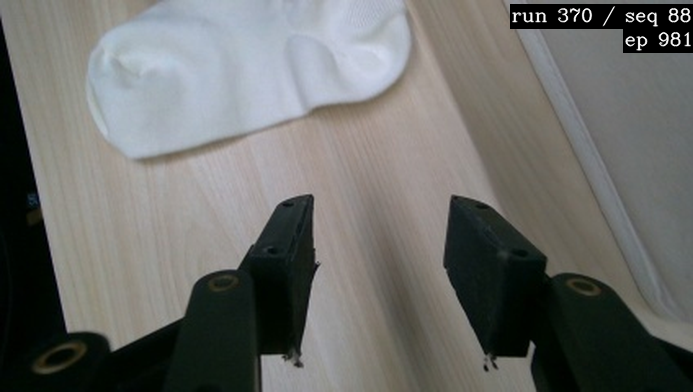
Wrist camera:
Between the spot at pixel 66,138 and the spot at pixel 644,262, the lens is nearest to the spot at pixel 644,262.
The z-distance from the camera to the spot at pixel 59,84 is 7.1 inches.
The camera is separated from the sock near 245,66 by 6.7 inches.
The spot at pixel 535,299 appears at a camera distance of 2.8 inches.
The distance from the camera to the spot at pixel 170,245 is 6.4 inches.
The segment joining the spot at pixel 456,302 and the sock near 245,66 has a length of 5.7 inches.
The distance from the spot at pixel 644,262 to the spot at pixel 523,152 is 2.4 inches.
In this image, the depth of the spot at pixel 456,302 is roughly 5.8 inches.
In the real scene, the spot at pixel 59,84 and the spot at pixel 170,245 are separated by 4.2 inches, point to point.
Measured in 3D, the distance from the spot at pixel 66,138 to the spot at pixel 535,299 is 8.3 inches.
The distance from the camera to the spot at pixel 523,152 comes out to 6.1 inches.
